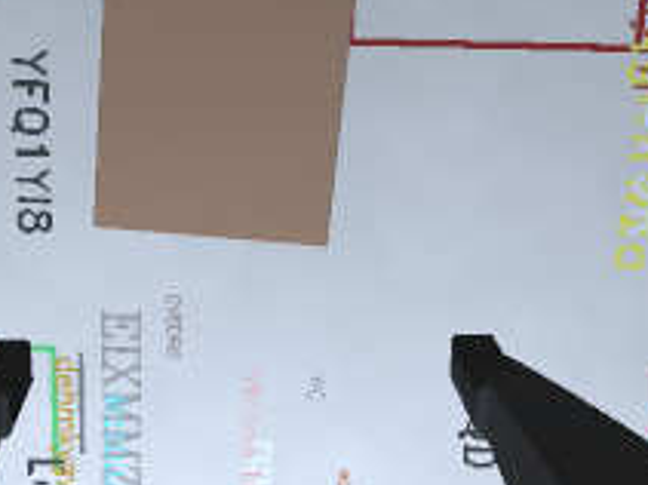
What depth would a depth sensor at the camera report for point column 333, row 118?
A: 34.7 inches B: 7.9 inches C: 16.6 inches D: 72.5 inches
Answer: C
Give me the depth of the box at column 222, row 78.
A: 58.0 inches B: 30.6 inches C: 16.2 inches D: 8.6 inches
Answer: C
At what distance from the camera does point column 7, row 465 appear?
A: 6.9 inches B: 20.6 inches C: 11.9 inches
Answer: B
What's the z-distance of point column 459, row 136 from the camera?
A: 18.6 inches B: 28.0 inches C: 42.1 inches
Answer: A
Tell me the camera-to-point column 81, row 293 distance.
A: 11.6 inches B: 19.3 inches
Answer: B
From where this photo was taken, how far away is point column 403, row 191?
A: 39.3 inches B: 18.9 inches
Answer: B
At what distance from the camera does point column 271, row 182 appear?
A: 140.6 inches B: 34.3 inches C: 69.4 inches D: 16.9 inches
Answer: D
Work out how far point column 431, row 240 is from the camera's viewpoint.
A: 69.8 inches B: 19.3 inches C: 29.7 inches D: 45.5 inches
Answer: B
